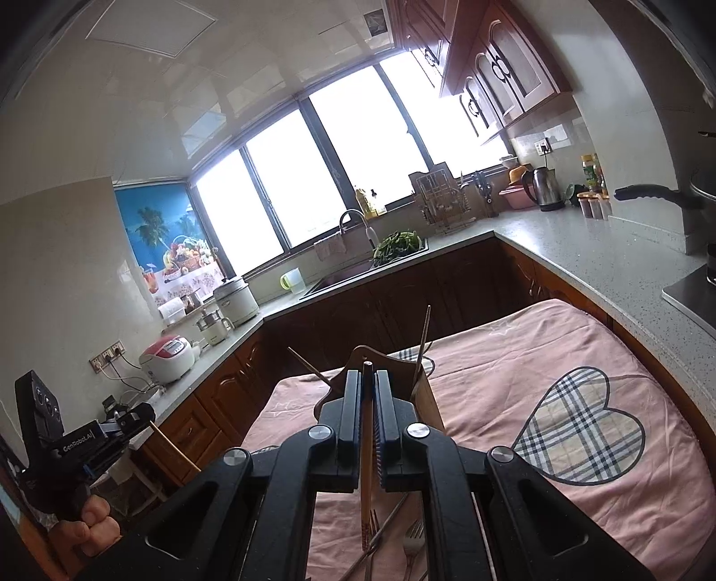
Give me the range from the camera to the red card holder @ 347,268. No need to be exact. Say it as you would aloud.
no red card holder in view
